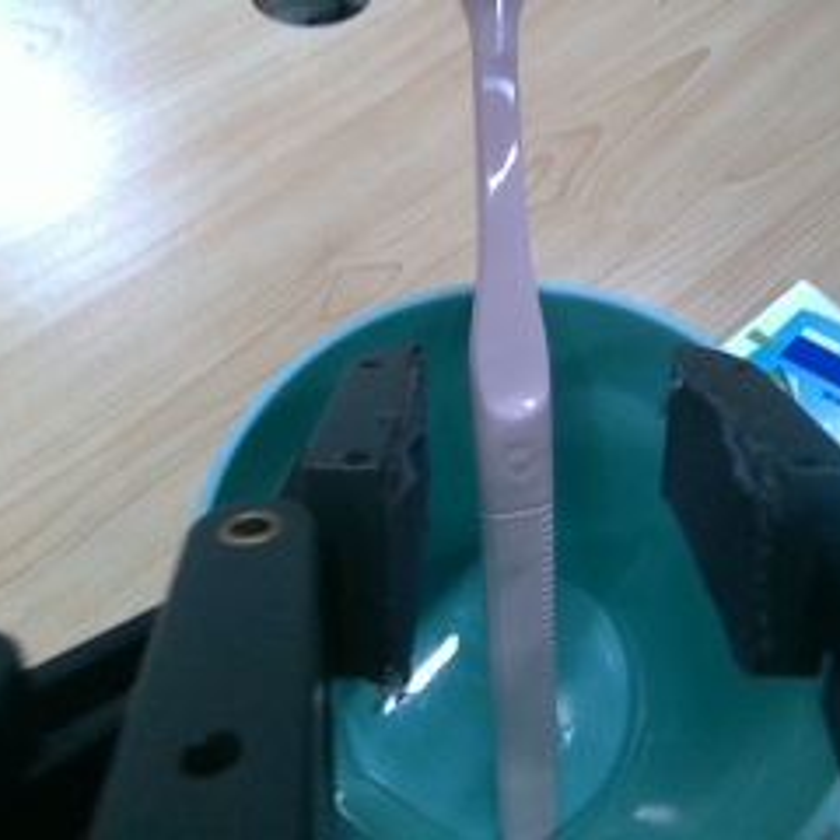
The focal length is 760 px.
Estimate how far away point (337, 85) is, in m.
0.283
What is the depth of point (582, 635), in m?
0.186
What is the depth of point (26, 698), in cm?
6.2
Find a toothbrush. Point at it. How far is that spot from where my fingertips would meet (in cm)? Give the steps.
Where the fingertips would meet: pixel (568, 433), depth ≈ 11.2 cm
Toothbrush: pixel (509, 358), depth ≈ 10.8 cm
Ahead = object depth − fingertip depth = 10.8 − 11.2 = -0.4 cm
Right of the fingertips ≈ -0.9 cm
Down from the fingertips ≈ -1.1 cm
Distance = √(ahead² + right² + down²) = √((-0.4)² + (-0.9)² + (-1.1)²) = 1.5 cm
